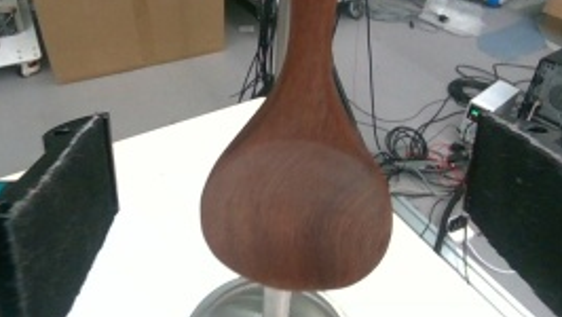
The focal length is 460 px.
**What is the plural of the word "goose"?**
Geese

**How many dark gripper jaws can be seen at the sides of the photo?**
Two

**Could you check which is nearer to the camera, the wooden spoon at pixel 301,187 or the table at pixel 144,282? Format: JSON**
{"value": "wooden spoon"}

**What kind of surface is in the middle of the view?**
It is a plain white tabletop.

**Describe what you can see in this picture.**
A brown wooden utensil with a broad, rounded end is in the foreground, above a white table, with the rim of a shiny metal container just below it. Dark gripper jaws show at the left and right edges. Behind the table are a grey floor, a cardboard box and a tangle of cables.

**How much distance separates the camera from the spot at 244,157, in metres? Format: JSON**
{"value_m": 0.16}

